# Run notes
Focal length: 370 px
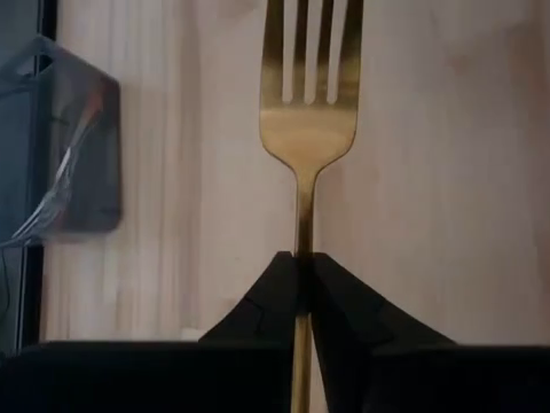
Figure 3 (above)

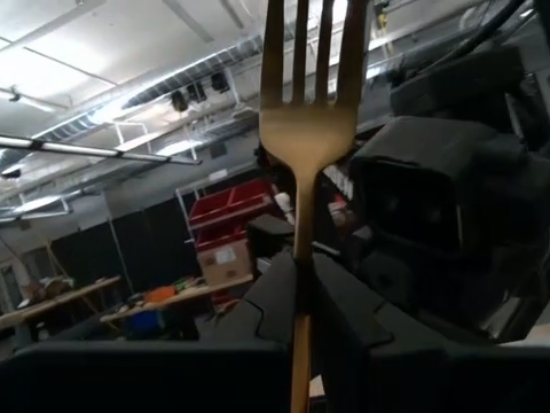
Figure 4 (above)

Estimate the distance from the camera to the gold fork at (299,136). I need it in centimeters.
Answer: Around 10.2 centimetres
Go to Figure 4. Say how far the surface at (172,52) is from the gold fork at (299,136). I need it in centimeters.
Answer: Around 428.0 centimetres
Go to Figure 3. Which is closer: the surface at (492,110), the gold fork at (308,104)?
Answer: The gold fork at (308,104)
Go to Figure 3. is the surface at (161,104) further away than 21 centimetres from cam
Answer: Yep
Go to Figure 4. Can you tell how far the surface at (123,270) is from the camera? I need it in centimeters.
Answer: Around 464.4 centimetres
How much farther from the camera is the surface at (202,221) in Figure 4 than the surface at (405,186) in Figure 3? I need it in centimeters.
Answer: 388.4 centimetres
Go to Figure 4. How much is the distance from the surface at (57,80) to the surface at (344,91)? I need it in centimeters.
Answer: Around 441.8 centimetres
